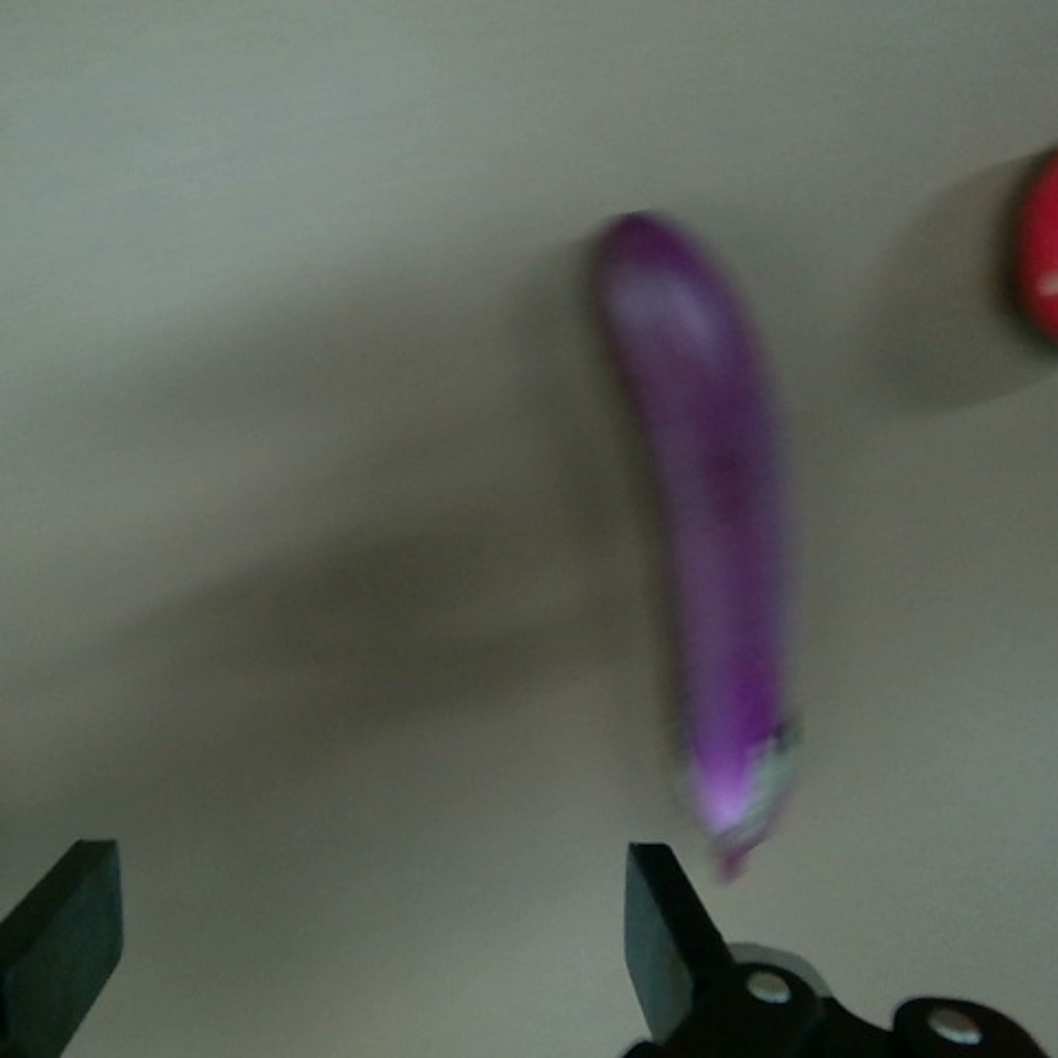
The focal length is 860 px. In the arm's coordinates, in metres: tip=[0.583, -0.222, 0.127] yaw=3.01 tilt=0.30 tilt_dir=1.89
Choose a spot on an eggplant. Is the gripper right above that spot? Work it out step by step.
Eggplant: pixel (715, 519)
Spot straight below the gripper: (345, 585)
Error right in the picture ≈ 0.115 m
Error up in the picture ≈ 0.027 m
Picture right, in the arm's axes = (cos(yaw), sin(yaw)) = (cos(3.01), sin(3.01)) = (-0.991, 0.131)
Picture up, in the arm's axes = (-sin(yaw), cos(yaw)) = (-0.131, -0.991)
Move = error right × picture right + error up × picture up = 0.115 × (-0.991, 0.131) + 0.027 × (-0.131, -0.991) = (-0.118, -0.012) m
New position = tip + move = (0.583, -0.222) + (-0.118, -0.012) = (0.465, -0.234) m
Length of the move = √((-0.118)² + (-0.012)²) = 0.119 m
Lined up (within 0.02 m)? 0.119 ≥ 0.02, so no
